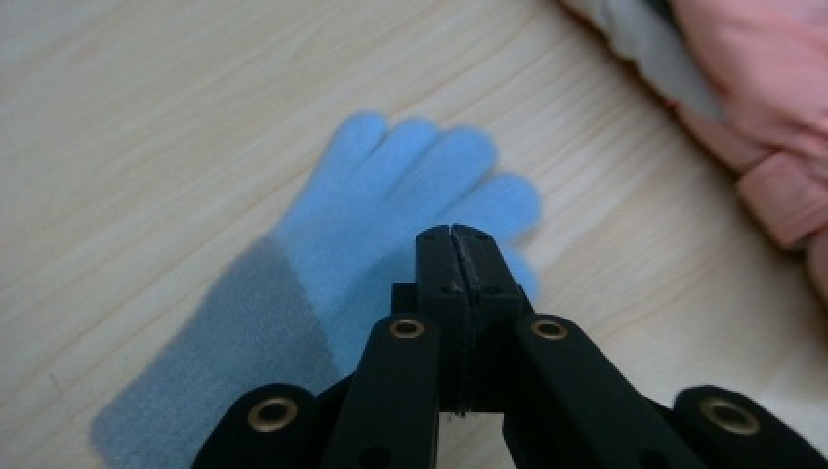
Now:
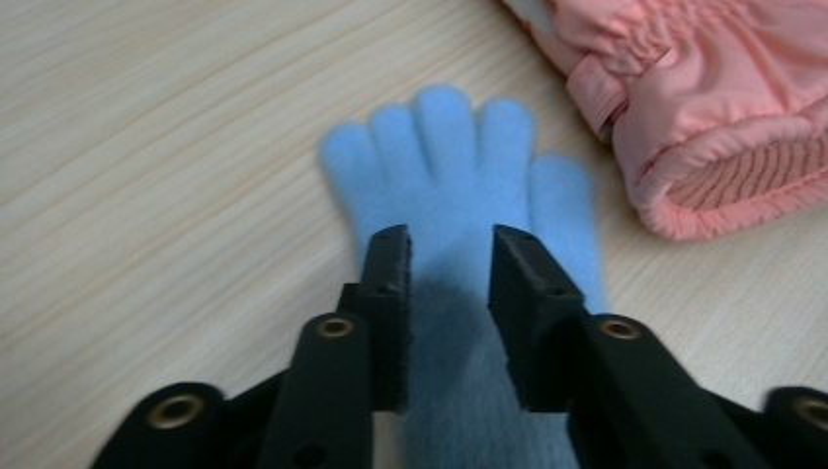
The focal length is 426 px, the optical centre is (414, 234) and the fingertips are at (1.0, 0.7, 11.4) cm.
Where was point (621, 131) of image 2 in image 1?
[825, 251]
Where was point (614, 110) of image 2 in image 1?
[821, 226]
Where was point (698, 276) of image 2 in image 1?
out of view
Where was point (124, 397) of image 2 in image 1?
out of view
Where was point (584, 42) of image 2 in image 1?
[776, 137]
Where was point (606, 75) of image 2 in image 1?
[809, 181]
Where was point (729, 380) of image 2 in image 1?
out of view
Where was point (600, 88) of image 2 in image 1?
[799, 196]
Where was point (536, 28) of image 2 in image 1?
[688, 109]
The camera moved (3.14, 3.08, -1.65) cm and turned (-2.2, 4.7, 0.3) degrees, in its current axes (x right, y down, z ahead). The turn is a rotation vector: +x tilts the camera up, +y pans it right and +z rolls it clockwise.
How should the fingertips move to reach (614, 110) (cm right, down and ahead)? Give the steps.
Match in image 1: (821, 226)
Lens distortion: small
Without the rotation = (821, 226) rotated by (2.2, -4.7, -0.3) degrees = (759, 209)
Disparity in x = 759 - 614 = 145 px
Pixels from centre = 759 - 414 = 345 px
Depth = (focal length × move right - pixels from centre × move ahead) / disparity = (426 × 3.14 - 345 × (-1.65)) / 145 = (1337.64 - (-569.25)) / 145 = 1906.89 / 145 = 13.2 cm
Right of the camera = (x - centre x) × depth / focal length = (614 - 414) × 13.2 / 426 = 6.2 cm
Down from the camera = (y - centre y) × depth / focal length = (110 - 234) × 13.2 / 426 = -3.8 cm
Offset = (right, down, depth) - fingertips = (6.2, -3.8, 13.2) - (1.0, 0.7, 11.4) = (5.2, -4.5, 1.8) cm
Between the fingers? no
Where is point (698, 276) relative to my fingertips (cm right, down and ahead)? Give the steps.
Match in image 1: out of view, so can't triangulate
Estimated depth ≈ 13.5 cm
Right of the camera = (x - centre x) × depth / focal length = (698 - 414) × 13.5 / 426 = 9.0 cm
Down from the camera = (y - centre y) × depth / focal length = (276 - 234) × 13.5 / 426 = 1.3 cm
Offset = (right, down, depth) - fingertips = (9.0, 1.3, 13.5) - (1.0, 0.7, 11.4) = (8.0, 0.6, 2.1) cm
Between the fingers? no
